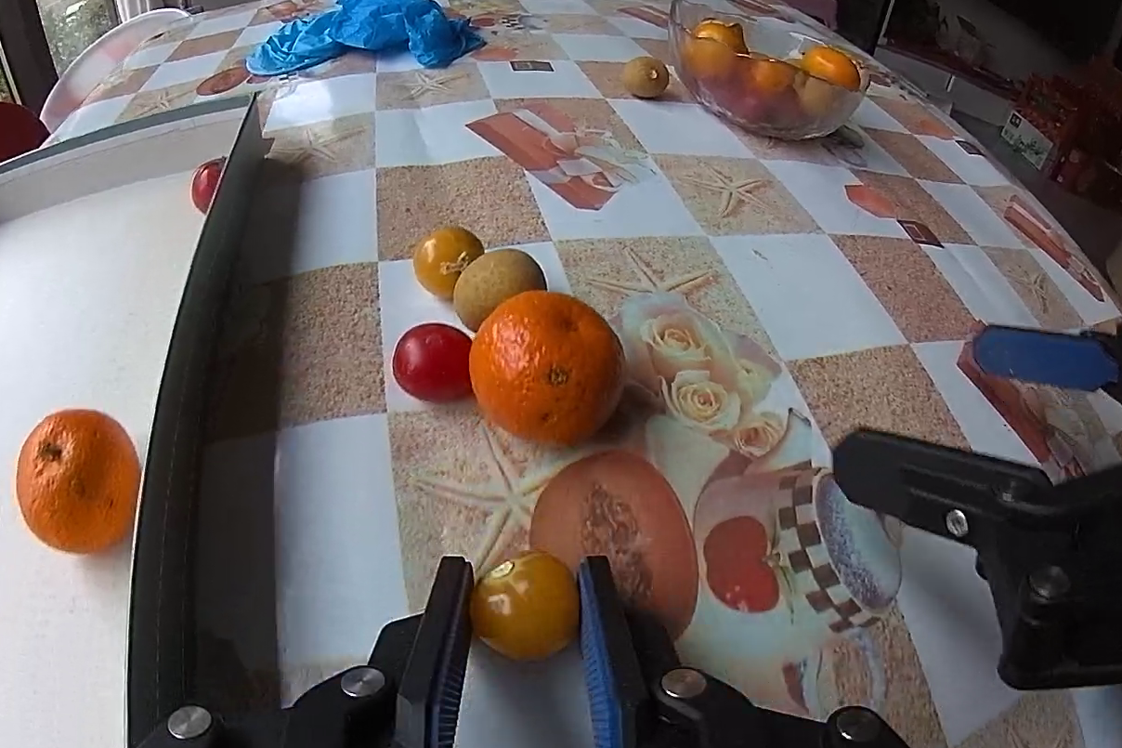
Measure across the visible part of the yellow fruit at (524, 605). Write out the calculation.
Real size ~ 2.3 cm
Edges: (524, 551), (524, 660)
Size in the image = 660 - 551 = 109 px
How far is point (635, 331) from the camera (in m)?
0.176
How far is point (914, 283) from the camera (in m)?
0.207
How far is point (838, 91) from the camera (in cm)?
22.7
